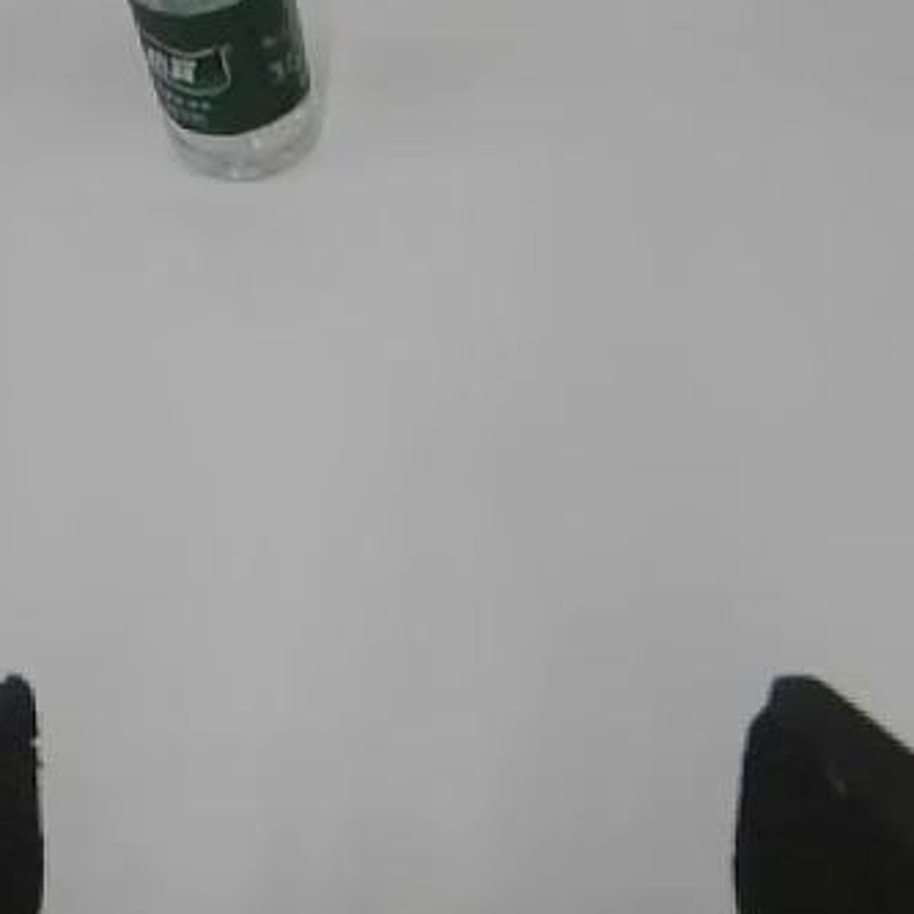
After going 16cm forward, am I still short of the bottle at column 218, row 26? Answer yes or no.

Yes

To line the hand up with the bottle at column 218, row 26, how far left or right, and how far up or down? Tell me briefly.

I'd say 4.8cm left and 1.1cm up.

